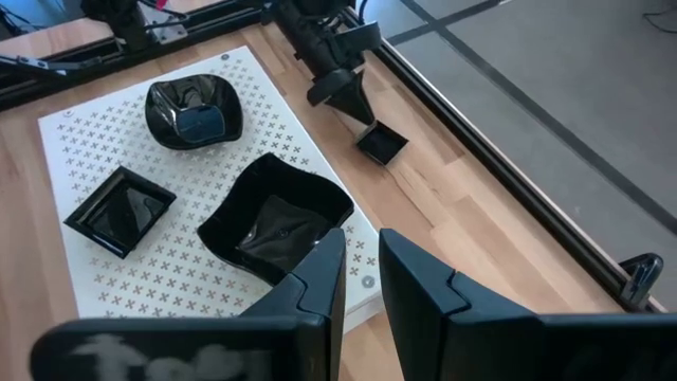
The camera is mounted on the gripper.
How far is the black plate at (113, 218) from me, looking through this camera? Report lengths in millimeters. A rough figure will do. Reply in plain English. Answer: Roughly 280 millimeters.
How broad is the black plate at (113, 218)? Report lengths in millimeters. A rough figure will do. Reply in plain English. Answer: 60 millimeters
